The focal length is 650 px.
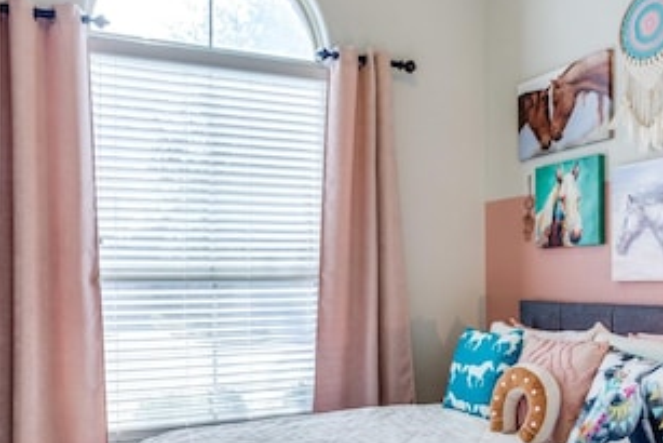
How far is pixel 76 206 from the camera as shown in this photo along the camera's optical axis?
9.41 feet

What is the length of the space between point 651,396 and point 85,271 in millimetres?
2268

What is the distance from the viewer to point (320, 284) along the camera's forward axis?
11.0 ft

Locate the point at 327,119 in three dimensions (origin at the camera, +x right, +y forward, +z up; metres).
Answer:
(-0.03, 3.45, 0.51)

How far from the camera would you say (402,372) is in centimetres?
343

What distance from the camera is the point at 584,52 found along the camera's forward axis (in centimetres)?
327

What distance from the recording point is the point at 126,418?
9.93 feet

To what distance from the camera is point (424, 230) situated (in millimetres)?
3718

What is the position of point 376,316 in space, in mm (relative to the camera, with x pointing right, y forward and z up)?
(235, 3394, -505)

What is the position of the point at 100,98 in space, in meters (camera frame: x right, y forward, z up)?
(-1.07, 3.08, 0.56)

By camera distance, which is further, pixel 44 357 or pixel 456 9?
pixel 456 9

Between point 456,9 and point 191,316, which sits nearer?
point 191,316

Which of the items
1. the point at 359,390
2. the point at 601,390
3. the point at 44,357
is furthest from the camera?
the point at 359,390

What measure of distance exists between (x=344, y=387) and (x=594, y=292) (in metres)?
1.31

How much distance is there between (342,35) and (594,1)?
1.25 metres

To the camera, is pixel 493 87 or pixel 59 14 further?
pixel 493 87

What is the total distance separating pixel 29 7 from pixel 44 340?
142 centimetres

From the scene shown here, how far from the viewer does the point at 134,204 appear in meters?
3.11

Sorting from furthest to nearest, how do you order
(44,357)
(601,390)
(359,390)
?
(359,390) > (44,357) > (601,390)

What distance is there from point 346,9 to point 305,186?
0.98 metres

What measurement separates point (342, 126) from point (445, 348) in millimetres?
1383

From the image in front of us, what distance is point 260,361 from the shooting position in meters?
3.34

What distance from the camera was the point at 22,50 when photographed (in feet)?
9.21
